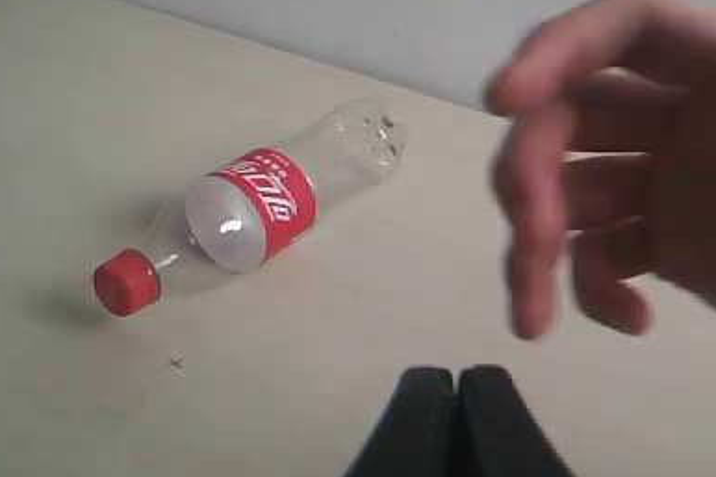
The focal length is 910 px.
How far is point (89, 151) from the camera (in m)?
0.65
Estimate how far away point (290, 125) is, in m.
0.71
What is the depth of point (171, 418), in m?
0.45
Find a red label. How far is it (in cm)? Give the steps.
Pixel: (277, 186)
Endpoints: (247, 154), (298, 238)
Apparent size = √((298 - 247)² + (238 - 154)²) = 98 px
Actual size ≈ 5.9 cm
Depth = focal length × actual size / apparent size = 910 × 5.9 / 98 = 54.8 cm
